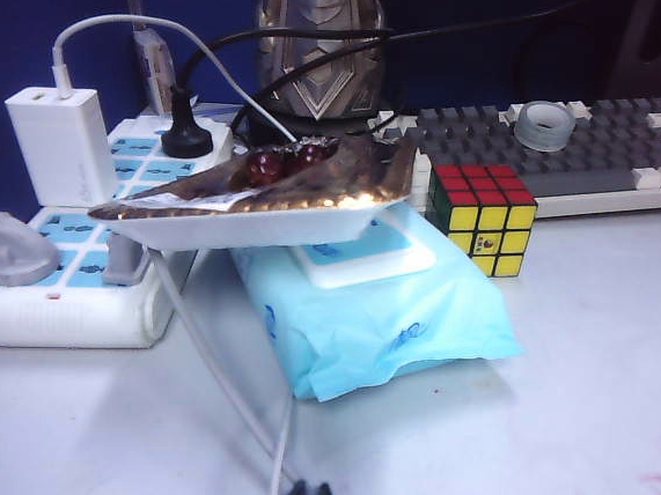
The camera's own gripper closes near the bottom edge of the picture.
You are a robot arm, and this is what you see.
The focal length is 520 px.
Give the depth of the power strip located at (71, 309) relative to the camera. No need to be exact.
=> Approx. 27 cm.
In the photo, does the power strip located at (71, 309) appear to the left of the hand?
=> Yes.
does the light-blue tissue pack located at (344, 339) fall within 9 cm of gripper tips
=> No.
